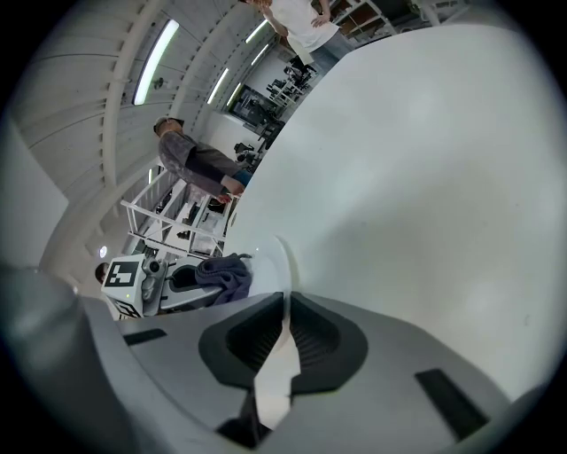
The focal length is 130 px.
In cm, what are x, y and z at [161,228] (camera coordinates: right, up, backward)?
(-169.3, -2.6, -144.4)

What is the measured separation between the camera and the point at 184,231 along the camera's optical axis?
1.784 metres

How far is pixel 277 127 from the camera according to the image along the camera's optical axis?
2.247 m

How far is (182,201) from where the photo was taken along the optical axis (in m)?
2.047

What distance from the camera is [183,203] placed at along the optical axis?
2.227 meters

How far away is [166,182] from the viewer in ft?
6.367

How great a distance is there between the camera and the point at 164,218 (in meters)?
1.338

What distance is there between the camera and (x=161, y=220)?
4.339ft

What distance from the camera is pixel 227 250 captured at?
457 millimetres
